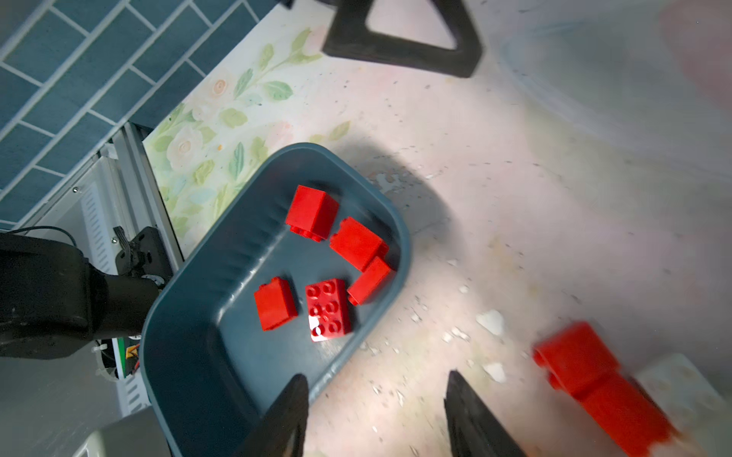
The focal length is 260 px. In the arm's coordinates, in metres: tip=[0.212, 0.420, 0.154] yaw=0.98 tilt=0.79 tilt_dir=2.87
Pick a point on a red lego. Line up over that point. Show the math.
Red lego: pixel (313, 208)
Spot straight below the gripper: (417, 343)
Error right in the picture ≈ -0.085 m
Error up in the picture ≈ 0.113 m
Picture right, in the arm's axes = (cos(yaw), sin(yaw)) = (cos(0.98), sin(0.98)) = (0.557, 0.830)
Picture up, in the arm's axes = (-sin(yaw), cos(yaw)) = (-0.830, 0.557)
Move = error right * picture right + error up * picture up = -0.085 * (0.557, 0.830) + 0.113 * (-0.830, 0.557) = (-0.141, -0.008) m
New position = tip + move = (0.212, 0.420) + (-0.141, -0.008) = (0.071, 0.412) m
Length of the move = sqrt((-0.141)^2 + (-0.008)^2) = 0.141 m
Already lined up (within 0.02 m)? 0.141 >= 0.02, so no
